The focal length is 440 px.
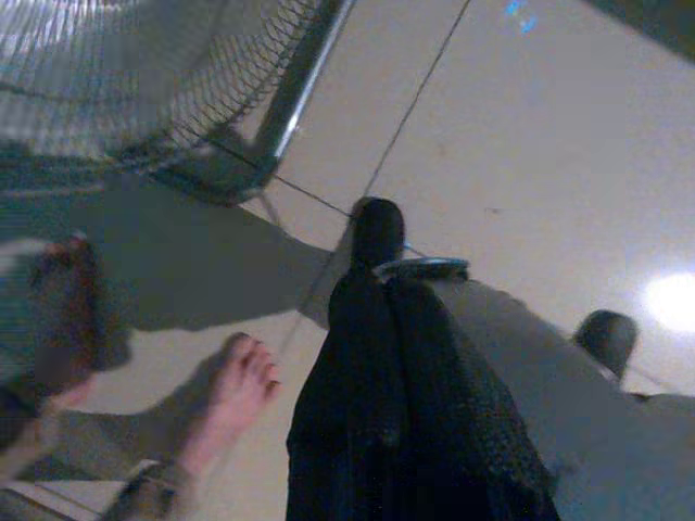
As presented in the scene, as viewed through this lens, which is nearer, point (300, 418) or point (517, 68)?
point (300, 418)

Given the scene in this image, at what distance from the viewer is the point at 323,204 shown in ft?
1.949

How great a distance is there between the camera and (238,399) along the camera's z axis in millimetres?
606

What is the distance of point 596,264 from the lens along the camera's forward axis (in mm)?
588

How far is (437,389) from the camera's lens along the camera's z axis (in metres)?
0.063

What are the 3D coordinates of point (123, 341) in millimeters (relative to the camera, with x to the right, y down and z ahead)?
(-335, 119, 642)

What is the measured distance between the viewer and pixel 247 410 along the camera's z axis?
24.10 inches

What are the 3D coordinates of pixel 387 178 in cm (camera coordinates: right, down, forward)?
(4.7, -10.9, 58.9)

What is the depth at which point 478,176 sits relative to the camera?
1.892ft

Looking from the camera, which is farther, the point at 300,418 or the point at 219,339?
the point at 219,339

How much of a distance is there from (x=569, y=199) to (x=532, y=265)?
98 millimetres

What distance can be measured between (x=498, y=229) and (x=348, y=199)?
0.674 feet

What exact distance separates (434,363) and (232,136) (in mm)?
555

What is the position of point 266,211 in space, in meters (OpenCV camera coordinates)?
(-0.116, -0.067, 0.600)

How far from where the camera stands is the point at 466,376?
6.4 centimetres

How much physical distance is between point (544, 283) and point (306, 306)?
327mm

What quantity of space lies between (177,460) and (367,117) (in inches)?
19.68

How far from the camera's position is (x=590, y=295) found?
597 mm

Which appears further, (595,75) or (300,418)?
(595,75)

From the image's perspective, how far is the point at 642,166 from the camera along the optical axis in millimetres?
564

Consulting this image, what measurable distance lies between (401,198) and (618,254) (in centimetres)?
29.7
